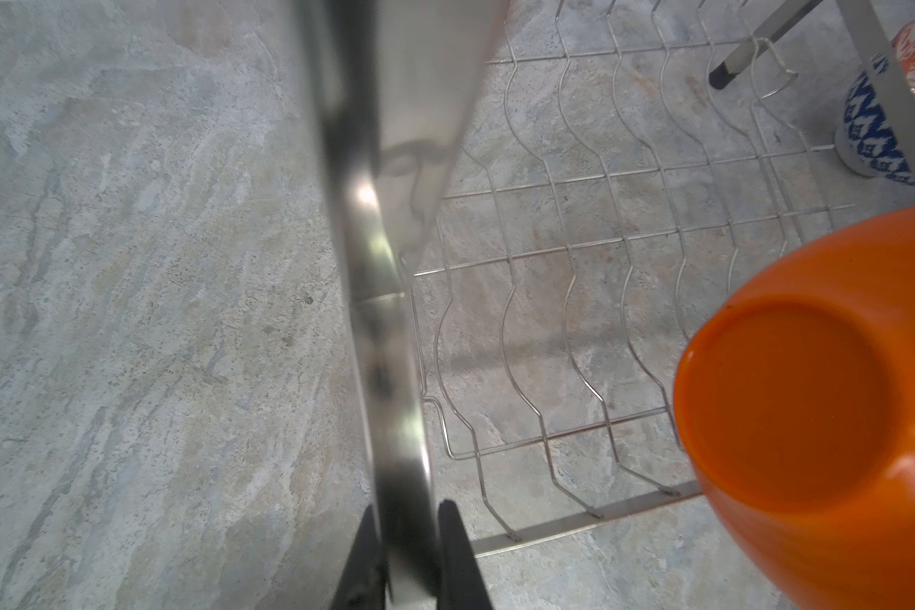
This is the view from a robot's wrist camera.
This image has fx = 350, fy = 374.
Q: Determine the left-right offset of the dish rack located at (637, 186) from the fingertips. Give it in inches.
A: right 6.8 in
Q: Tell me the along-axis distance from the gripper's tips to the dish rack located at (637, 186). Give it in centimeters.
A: 21.1 cm
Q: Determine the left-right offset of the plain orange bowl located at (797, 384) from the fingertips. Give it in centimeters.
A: right 8.6 cm
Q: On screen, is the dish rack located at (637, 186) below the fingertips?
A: no
